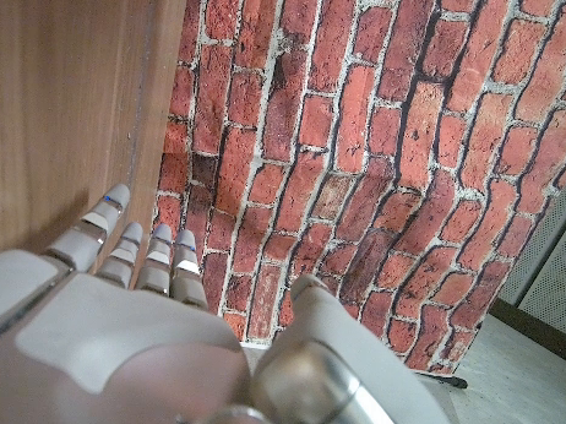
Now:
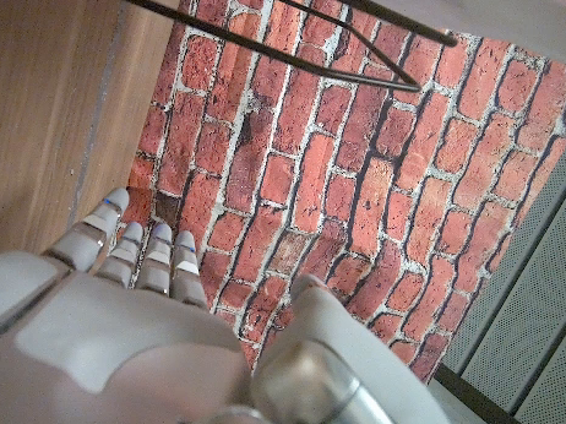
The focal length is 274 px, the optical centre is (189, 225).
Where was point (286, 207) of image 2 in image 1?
[327, 150]
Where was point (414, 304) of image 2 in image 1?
[471, 233]
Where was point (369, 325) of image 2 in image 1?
[421, 261]
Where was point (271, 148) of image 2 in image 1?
[307, 90]
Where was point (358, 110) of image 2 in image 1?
[401, 31]
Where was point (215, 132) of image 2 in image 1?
[245, 83]
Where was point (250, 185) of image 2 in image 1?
[287, 132]
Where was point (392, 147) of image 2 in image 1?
[442, 66]
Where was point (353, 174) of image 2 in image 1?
[398, 104]
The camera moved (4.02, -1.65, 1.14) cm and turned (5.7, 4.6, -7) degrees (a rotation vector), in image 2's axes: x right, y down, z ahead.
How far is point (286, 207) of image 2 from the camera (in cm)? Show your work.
In image 1: (327, 150)
Lens distortion: small, but non-square pixels can throw off triangulation
Estimated depth ~ 54.5 cm
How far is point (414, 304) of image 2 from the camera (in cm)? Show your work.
In image 1: (471, 233)
Lens distortion: small, but non-square pixels can throw off triangulation
Estimated depth ~ 60.5 cm
